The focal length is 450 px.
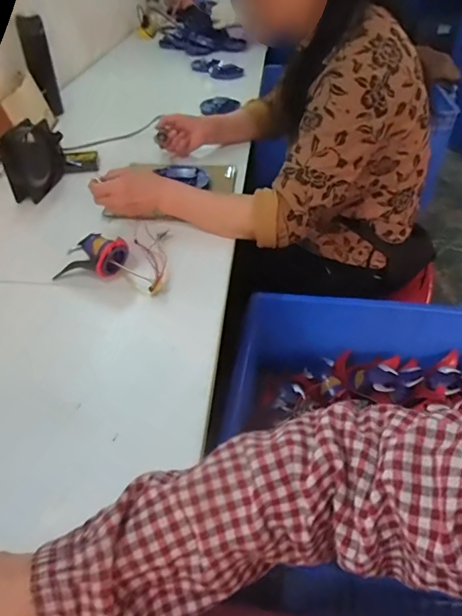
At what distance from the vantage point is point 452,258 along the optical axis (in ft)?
6.054

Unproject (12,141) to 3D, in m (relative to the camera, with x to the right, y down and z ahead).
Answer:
(-0.382, -0.292, 0.790)

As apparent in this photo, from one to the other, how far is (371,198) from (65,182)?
57.5cm

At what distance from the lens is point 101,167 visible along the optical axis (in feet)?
3.119

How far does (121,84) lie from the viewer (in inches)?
74.46

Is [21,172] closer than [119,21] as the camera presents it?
Yes

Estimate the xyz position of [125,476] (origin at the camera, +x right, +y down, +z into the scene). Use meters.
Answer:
(-0.113, 0.181, 0.484)

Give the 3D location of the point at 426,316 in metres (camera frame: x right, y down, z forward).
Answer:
(0.355, 0.015, 0.824)

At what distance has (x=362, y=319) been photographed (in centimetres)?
85.3

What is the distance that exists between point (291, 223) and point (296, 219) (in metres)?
0.011

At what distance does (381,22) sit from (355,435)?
0.648 metres

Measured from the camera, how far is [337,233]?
861mm

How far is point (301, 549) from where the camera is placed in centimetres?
30.7

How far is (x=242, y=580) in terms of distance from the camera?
1.055ft

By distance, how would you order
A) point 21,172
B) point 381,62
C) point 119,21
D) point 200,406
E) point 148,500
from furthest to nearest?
point 119,21 > point 21,172 > point 381,62 > point 200,406 > point 148,500

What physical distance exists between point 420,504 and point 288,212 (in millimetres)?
512

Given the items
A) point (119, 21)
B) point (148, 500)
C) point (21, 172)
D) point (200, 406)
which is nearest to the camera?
point (148, 500)

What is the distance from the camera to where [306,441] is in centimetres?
31.2

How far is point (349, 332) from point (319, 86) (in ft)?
1.443

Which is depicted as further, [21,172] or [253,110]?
[253,110]

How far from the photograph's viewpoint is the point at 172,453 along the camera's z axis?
51.9cm

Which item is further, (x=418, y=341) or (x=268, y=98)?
(x=268, y=98)

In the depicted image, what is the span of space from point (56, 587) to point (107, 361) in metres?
0.320
